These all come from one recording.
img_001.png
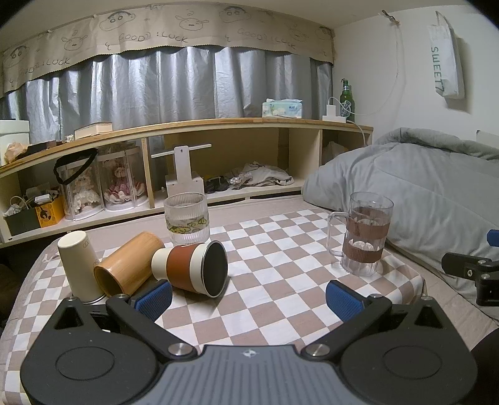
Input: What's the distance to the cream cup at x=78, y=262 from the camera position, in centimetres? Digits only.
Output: 28.1
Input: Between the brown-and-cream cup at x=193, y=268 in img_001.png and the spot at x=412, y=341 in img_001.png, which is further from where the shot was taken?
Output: brown-and-cream cup at x=193, y=268 in img_001.png
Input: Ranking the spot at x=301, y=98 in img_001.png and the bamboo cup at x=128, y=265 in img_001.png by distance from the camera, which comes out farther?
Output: spot at x=301, y=98 in img_001.png
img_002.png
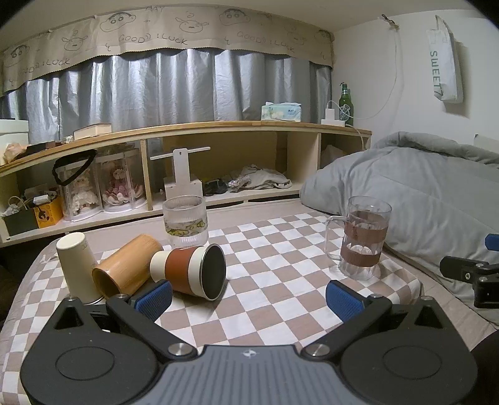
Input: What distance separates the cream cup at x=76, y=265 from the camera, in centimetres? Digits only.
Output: 27.9
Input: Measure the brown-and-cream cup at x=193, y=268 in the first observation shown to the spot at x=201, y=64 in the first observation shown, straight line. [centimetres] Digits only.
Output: 99.0
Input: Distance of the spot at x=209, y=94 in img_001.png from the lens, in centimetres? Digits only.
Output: 94.0
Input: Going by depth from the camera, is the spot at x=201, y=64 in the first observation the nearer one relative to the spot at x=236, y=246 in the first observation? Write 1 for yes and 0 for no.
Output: 0
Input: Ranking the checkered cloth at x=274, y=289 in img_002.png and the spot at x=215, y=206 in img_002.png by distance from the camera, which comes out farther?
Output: spot at x=215, y=206 in img_002.png
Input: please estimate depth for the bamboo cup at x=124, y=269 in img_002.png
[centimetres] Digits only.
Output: 30.3
